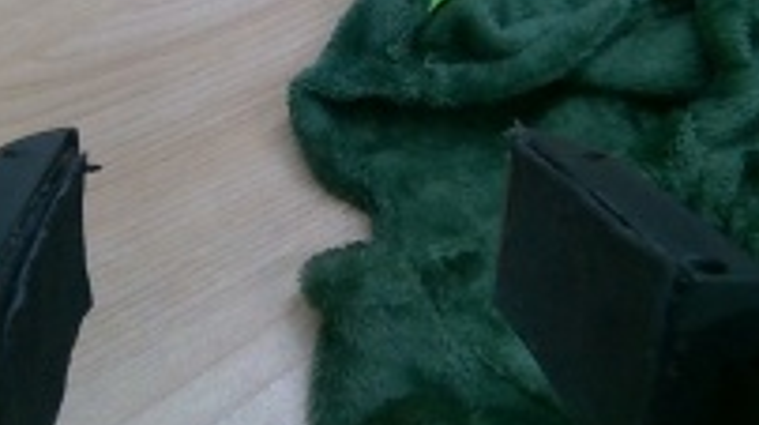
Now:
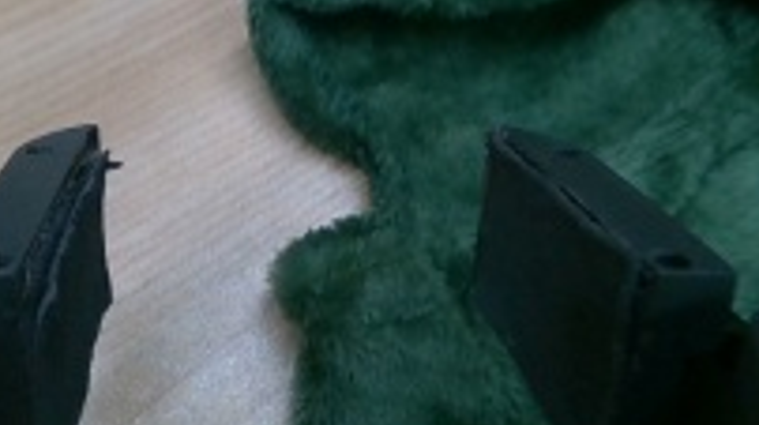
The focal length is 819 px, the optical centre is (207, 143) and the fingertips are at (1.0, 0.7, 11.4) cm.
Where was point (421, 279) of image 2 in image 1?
[403, 277]
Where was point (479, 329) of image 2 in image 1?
[443, 315]
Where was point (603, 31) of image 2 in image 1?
[544, 122]
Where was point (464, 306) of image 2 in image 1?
[437, 299]
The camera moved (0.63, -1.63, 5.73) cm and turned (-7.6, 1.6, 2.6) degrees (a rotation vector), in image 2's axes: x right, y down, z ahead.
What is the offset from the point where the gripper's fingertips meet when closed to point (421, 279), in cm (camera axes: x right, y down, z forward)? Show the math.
Same point in image 1: (403, 277)
Lens distortion: small
Corrected for the turn = (403, 277) rotated by (7.6, -1.6, -2.6) degrees = (380, 158)
Disparity in y = 158 - 279 = -121 px
Pixels from centre = 158 - 143 = 15 px
Depth = (focal length · move down - pixels from centre · move ahead) / disparity = (819 · (-1.63) - 15 · 5.73) / (-121) = (-1334.97 - 85.95) / (-121) = -1420.92 / (-121) = 11.7 cm
Right of the camera = (x - centre x) · depth / focal length = (421 - 207) · 11.7 / 819 = 3.1 cm
Down from the camera = (y - centre y) · depth / focal length = (279 - 143) · 11.7 / 819 = 1.9 cm
Offset = (right, down, depth) - fingertips = (3.1, 1.9, 11.7) - (1.0, 0.7, 11.4) = (2.1, 1.2, 0.3) cm
Between the fingers? maybe
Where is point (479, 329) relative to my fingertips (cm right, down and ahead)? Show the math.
Same point in image 1: (443, 315)
Lens distortion: small
Corrected for the turn = (443, 315) rotated by (7.6, -1.6, -2.6) degrees = (419, 193)
Disparity in y = 193 - 329 = -136 px
Pixels from centre = 193 - 143 = 50 px
Depth = (focal length · move down - pixels from centre · move ahead) / disparity = (819 · (-1.63) - 50 · 5.73) / (-136) = (-1334.97 - 286.5) / (-136) = -1621.47 / (-136) = 11.9 cm
Right of the camera = (x - centre x) · depth / focal length = (479 - 207) · 11.9 / 819 = 4.0 cm
Down from the camera = (y - centre y) · depth / focal length = (329 - 143) · 11.9 / 819 = 2.7 cm
Offset = (right, down, depth) - fingertips = (4.0, 2.7, 11.9) - (1.0, 0.7, 11.4) = (3.0, 2.0, 0.5) cm
Between the fingers? no
